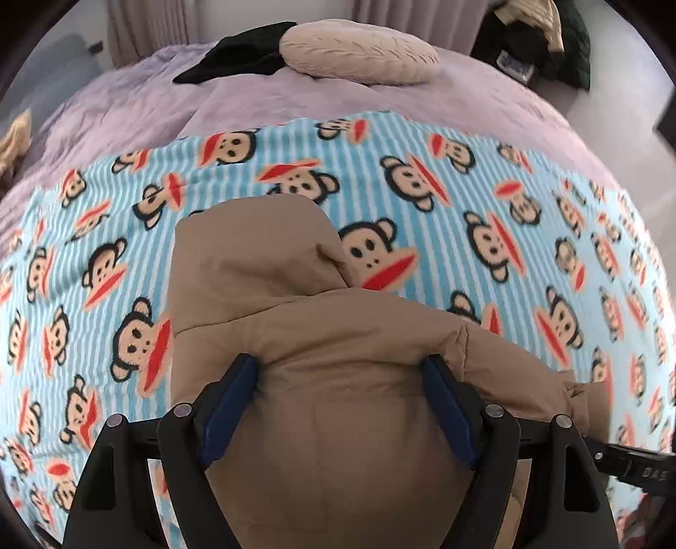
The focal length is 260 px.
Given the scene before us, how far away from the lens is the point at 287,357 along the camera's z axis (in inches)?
4.15

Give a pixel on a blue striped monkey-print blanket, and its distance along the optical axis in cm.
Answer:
[485,190], 27.3 cm

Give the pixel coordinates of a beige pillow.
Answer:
[359,52]

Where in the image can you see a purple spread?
[148, 105]

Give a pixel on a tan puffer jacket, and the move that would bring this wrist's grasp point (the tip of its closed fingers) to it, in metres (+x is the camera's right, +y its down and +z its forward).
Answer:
(338, 422), offset (-0.001, 0.021, -0.033)

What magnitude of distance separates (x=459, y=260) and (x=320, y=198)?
14.5 cm

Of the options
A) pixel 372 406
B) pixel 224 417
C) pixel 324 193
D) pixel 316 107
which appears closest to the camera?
pixel 224 417

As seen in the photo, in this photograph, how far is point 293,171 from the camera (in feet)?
0.827

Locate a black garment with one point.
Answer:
[240, 55]

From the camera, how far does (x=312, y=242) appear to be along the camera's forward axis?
0.396ft

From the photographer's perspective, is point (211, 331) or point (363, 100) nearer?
point (211, 331)

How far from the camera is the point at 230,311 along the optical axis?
0.381 ft

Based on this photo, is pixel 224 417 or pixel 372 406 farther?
pixel 372 406

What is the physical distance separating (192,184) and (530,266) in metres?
0.381

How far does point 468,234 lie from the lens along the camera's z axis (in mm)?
238

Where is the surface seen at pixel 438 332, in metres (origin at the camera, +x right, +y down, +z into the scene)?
(0.043, 0.019, 0.107)

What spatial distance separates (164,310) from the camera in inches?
7.44

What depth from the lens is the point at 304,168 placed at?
25.5 centimetres

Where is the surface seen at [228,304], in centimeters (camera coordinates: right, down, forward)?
(-5.4, 0.8, 11.7)

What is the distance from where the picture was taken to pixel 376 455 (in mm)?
93

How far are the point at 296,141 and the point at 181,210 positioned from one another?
0.152 m

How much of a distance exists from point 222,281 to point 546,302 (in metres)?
0.293
